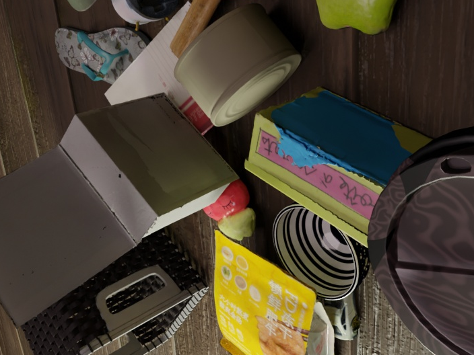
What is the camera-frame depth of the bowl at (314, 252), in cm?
72.5
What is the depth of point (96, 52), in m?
0.960
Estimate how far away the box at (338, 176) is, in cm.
62.0
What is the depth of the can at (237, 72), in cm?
69.7
